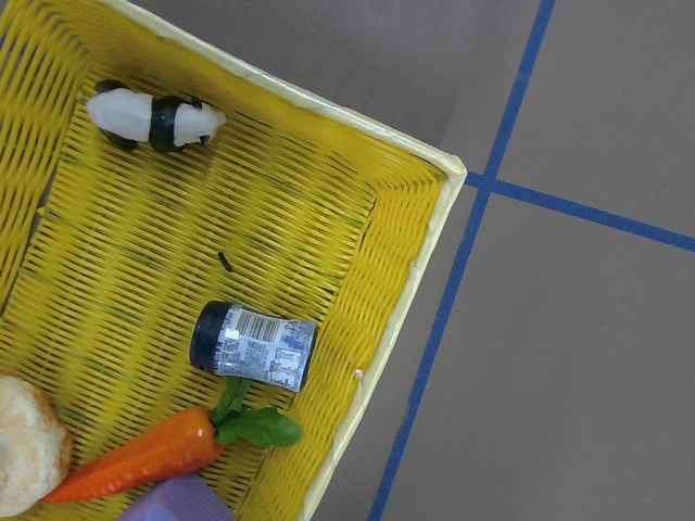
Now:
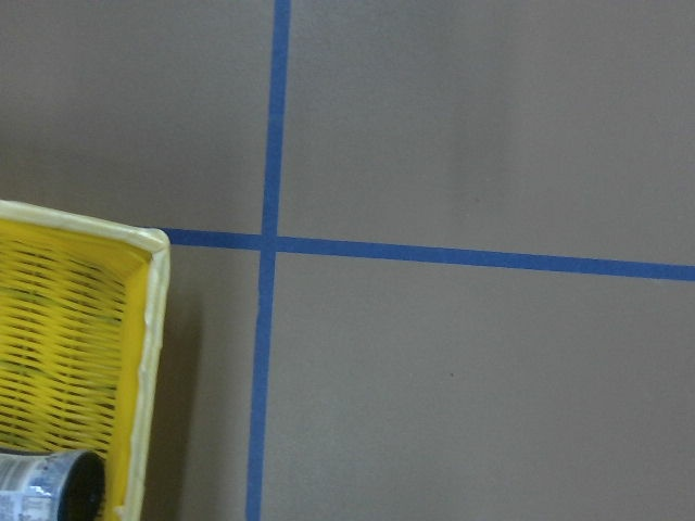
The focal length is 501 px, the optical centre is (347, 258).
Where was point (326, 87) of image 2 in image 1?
[569, 60]
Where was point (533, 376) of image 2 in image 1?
[662, 339]
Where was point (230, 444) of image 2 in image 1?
[413, 342]
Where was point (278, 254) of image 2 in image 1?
[492, 194]
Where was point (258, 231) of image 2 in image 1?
[482, 172]
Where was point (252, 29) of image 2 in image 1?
out of view
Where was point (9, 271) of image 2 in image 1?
[272, 160]
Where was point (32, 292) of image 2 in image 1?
[286, 182]
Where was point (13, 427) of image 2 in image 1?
[244, 291]
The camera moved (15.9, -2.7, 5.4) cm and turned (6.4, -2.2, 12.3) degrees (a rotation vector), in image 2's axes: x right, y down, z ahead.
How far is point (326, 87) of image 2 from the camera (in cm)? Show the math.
Same point in image 1: (569, 60)
Lens distortion: small
Corrected for the turn = (569, 60) rotated by (-6.4, 2.2, -12.3) degrees = (542, 76)
Disparity in x = 542 - 326 = 216 px
Pixels from centre = 542 - 347 = 195 px
Depth = (focal length × move right - pixels from centre × move ahead) / disparity = (501 × 15.9 - 195 × 5.4) / 216 = (7965.9 - 1053) / 216 = 6912.9 / 216 = 32.0 cm
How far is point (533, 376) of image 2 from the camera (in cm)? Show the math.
Same point in image 1: (662, 339)
Lens distortion: small
Corrected for the turn = (662, 339) rotated by (-6.4, 2.2, -12.3) degrees = (712, 325)
Disparity in x = 712 - 533 = 179 px
Pixels from centre = 712 - 347 = 365 px
Depth = (focal length × move right - pixels from centre × move ahead) / disparity = (501 × 15.9 - 365 × 5.4) / 179 = (7965.9 - 1971) / 179 = 5994.9 / 179 = 33.5 cm
